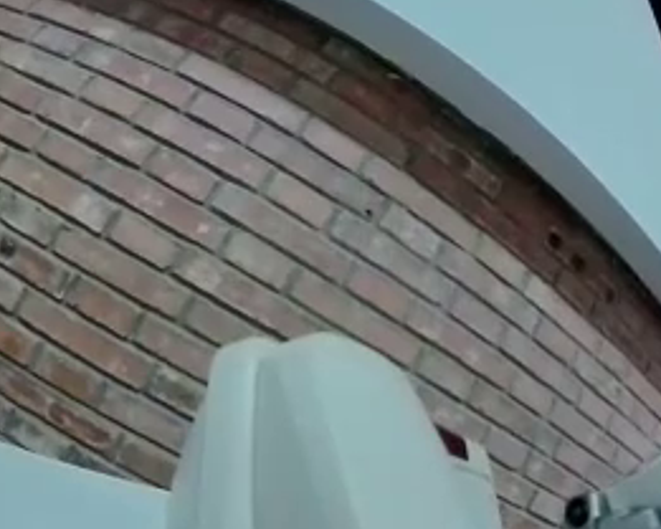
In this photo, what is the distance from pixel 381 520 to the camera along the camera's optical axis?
5.1 centimetres

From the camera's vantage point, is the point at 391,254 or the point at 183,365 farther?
the point at 391,254

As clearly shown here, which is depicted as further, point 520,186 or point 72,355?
point 520,186

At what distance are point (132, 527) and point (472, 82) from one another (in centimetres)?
71.4

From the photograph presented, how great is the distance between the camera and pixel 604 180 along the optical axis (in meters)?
0.58

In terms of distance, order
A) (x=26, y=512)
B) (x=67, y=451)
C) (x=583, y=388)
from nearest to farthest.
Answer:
1. (x=26, y=512)
2. (x=67, y=451)
3. (x=583, y=388)

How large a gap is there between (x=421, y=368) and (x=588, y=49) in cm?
68.2

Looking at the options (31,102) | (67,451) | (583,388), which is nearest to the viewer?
(67,451)

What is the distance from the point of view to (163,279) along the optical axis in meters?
0.54

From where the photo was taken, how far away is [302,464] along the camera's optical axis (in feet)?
0.19

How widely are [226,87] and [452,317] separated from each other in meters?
0.53

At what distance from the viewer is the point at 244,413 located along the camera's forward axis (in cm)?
7.1

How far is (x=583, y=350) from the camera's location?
26.71 inches

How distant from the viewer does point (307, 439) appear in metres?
0.06

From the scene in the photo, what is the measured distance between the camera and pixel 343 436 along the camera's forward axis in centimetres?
6.1

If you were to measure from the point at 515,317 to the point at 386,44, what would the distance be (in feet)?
1.68

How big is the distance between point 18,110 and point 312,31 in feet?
1.70

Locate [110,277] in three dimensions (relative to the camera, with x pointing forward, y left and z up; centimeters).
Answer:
(53.0, 32.5, -0.6)

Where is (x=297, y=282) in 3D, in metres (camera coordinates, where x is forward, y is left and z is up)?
(0.584, 0.050, -0.026)

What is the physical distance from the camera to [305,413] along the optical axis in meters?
0.07

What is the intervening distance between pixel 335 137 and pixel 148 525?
59.9 cm

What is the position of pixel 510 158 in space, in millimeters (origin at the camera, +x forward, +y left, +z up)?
(714, -339, 215)

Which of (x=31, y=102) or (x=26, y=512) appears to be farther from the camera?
(x=31, y=102)
